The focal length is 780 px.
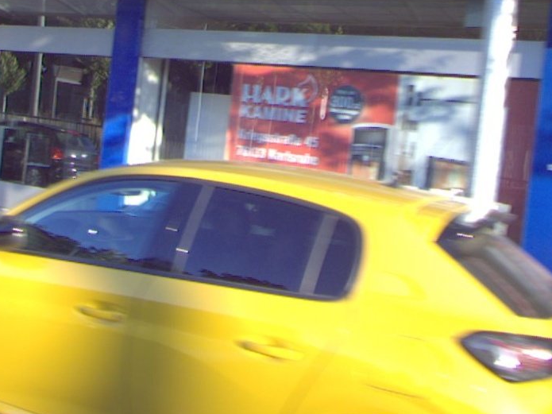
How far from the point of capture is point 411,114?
8.38 meters

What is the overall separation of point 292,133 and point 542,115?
2.64m

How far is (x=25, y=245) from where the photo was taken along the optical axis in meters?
3.47

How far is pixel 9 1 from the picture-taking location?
12.3m

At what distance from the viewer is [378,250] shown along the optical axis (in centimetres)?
305

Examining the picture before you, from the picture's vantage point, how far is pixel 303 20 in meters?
10.5

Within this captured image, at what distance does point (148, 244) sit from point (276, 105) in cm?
585

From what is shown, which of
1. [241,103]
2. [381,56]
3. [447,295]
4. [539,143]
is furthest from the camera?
[241,103]

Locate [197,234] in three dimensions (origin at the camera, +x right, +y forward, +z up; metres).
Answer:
(-0.33, 3.19, -0.11)

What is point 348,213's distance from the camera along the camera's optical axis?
3.16 m

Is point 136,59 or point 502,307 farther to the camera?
point 136,59

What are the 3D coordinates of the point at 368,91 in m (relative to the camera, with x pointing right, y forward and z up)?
(0.97, 8.57, 1.20)

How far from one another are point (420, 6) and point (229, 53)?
221 centimetres

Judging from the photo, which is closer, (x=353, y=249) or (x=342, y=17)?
(x=353, y=249)

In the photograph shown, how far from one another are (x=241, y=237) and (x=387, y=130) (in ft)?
17.9

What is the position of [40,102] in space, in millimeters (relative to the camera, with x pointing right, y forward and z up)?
(-6786, 21750, 2886)

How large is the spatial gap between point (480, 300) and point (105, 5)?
1009 centimetres

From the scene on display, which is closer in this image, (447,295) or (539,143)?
(447,295)

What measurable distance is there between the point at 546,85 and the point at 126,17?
16.5 ft

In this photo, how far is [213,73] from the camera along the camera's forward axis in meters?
11.3

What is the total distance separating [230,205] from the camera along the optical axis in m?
3.35

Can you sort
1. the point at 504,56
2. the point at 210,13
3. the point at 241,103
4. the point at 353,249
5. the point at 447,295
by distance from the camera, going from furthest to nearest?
the point at 210,13 > the point at 241,103 > the point at 504,56 > the point at 353,249 > the point at 447,295

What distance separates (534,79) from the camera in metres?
7.80
